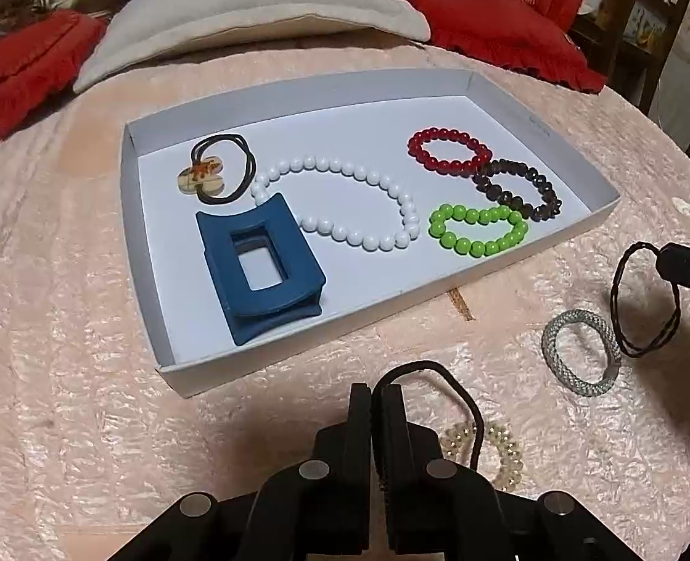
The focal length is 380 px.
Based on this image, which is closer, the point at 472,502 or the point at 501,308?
the point at 472,502

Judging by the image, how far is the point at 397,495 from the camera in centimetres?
6.9

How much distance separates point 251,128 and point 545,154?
0.259 meters

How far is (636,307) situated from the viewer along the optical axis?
0.218m

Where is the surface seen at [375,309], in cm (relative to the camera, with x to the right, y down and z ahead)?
(1.4, 1.3, 17.3)

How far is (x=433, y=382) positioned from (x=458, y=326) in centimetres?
3.6

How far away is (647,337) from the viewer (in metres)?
0.203

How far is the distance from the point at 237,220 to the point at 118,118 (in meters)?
0.217

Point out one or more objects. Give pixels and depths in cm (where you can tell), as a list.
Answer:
- small brown stick (460,304): 20.5 cm
- charm (211,174): 23.9 cm
- gold spiral hair tie (504,452)
- thin black hair tie (456,396)
- white tray (600,182): 26.0 cm
- white bead bracelet (353,199)

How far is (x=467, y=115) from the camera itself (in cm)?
33.5

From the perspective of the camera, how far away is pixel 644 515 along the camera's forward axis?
132 mm

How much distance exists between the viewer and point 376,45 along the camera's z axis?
1.379ft

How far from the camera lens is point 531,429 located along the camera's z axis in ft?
0.538

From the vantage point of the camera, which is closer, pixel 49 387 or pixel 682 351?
pixel 49 387

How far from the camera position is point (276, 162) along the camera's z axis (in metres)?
0.258

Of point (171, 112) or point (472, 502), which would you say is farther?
point (171, 112)

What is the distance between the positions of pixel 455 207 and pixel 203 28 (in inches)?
13.55

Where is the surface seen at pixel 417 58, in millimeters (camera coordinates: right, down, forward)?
(83, -274, 403)
